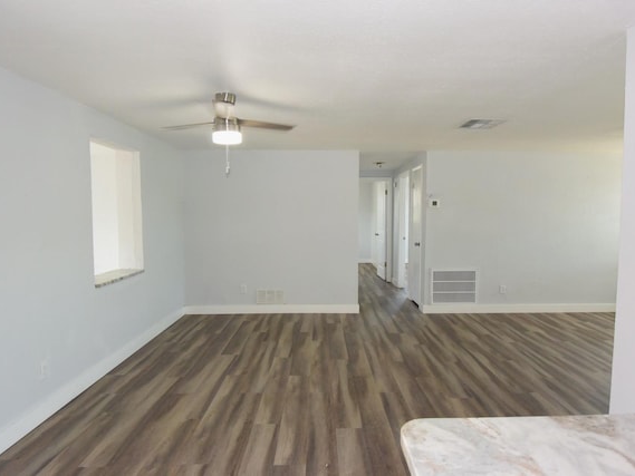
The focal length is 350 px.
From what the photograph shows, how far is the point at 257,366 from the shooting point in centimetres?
328

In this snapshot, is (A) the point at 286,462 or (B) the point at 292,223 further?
(B) the point at 292,223

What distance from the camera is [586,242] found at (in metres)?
4.90

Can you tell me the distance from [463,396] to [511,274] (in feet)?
9.46

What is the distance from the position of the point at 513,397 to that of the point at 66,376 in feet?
11.2

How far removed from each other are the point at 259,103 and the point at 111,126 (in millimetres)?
1519

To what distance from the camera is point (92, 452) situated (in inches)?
83.9

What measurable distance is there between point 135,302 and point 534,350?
4.20 metres

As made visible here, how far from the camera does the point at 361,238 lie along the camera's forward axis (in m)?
9.76

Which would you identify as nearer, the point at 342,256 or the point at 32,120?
the point at 32,120

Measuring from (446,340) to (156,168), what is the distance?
3878 millimetres

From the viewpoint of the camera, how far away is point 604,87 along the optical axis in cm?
230

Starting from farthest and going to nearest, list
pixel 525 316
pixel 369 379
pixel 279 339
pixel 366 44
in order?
pixel 525 316 → pixel 279 339 → pixel 369 379 → pixel 366 44

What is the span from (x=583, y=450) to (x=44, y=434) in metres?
2.92

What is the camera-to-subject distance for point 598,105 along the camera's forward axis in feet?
8.82

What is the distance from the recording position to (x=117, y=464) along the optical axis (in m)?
2.02

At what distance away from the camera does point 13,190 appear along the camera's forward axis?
221cm

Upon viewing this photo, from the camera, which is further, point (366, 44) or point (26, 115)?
point (26, 115)

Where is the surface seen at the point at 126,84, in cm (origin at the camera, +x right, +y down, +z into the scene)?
(-126, -102, 234)

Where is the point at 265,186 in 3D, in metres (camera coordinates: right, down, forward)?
(-0.73, -0.71, 4.88)

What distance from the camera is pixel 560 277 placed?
16.2ft

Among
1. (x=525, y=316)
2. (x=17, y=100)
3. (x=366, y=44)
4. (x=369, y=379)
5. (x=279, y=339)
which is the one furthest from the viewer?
(x=525, y=316)

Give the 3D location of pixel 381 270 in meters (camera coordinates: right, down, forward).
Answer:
(1.43, 0.73, 7.78)
